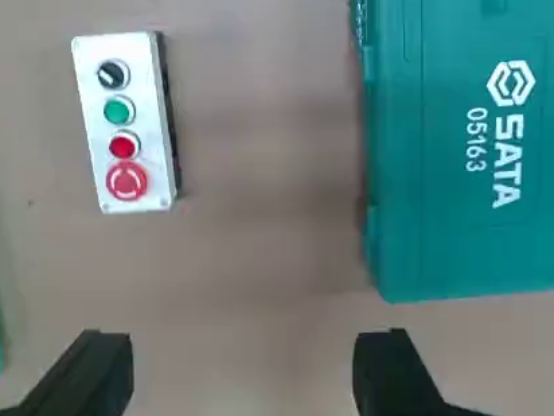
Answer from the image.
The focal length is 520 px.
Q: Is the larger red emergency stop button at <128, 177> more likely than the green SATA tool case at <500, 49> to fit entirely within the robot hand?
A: yes
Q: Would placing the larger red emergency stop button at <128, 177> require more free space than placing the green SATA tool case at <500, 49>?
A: no
